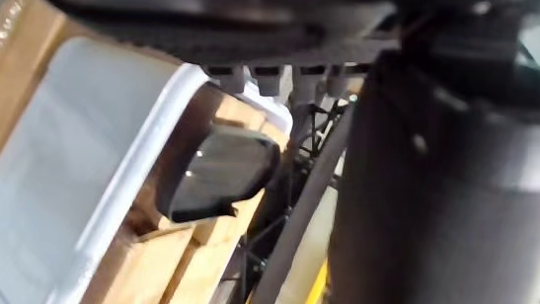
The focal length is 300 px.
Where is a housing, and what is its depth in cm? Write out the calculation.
Position in the image: (219, 175)
Edge pixels: (202, 218), (254, 131)
Size in pixels = √((254 - 202)² + (218 - 131)²) = 101 px
Real size ≈ 17.1 cm
Distance from the camera = focal length × real size / size in pixels = 300 × 17.1 / 101 = 50.8 cm
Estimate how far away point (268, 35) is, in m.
0.061
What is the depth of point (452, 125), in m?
0.049
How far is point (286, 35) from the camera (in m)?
0.061
